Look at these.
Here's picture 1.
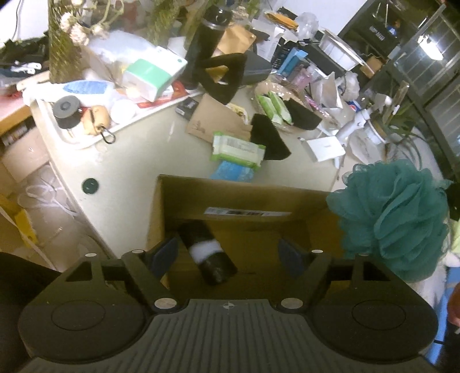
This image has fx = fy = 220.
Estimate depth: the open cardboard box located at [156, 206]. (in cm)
It's about 18.3 cm away.

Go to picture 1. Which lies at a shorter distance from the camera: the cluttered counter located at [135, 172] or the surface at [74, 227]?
It looks like the cluttered counter located at [135, 172] is nearer.

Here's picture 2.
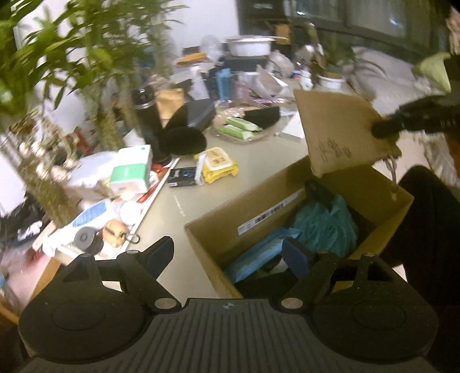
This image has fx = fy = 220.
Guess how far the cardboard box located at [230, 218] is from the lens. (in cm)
Roughly 26.3 cm.

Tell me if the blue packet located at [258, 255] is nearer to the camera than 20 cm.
no

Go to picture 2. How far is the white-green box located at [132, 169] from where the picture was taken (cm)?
Around 47.6 cm.

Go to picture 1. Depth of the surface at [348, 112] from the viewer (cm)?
Roughly 104.7 cm from the viewpoint.

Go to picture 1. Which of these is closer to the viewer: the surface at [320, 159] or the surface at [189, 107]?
Looks like the surface at [189, 107].

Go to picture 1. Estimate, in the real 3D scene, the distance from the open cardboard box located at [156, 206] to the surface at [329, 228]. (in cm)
Close to 25.6 cm.

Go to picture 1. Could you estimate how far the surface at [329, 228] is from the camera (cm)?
The camera is 30.3 cm from the surface at [329, 228].

